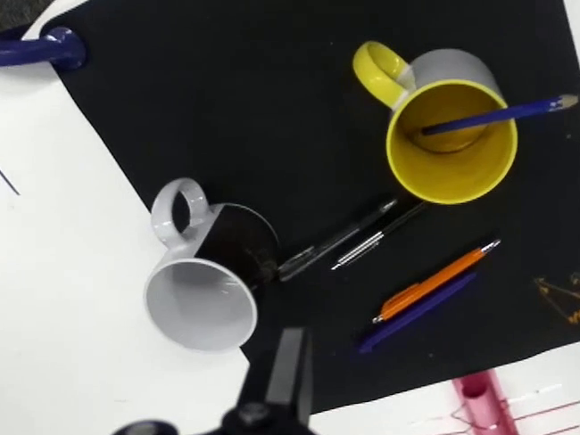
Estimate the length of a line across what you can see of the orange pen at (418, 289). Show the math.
Actual span ~ 13.6 cm
Edges: (372, 320), (495, 240)
Span in the image = sqrt((495 - 372)**2 + (320 - 240)**2) = 147 px
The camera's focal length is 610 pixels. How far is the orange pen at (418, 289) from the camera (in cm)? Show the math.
Depth = focal length * actual span / span in the image = 610 * 13.6 / 147 = 56.4 cm
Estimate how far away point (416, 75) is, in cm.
41.8
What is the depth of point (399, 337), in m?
0.58
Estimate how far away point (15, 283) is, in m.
0.60
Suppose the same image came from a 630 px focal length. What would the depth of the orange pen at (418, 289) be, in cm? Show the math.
Depth = focal length * actual span / span in the image = 630 * 13.6 / 147 = 58.3 cm
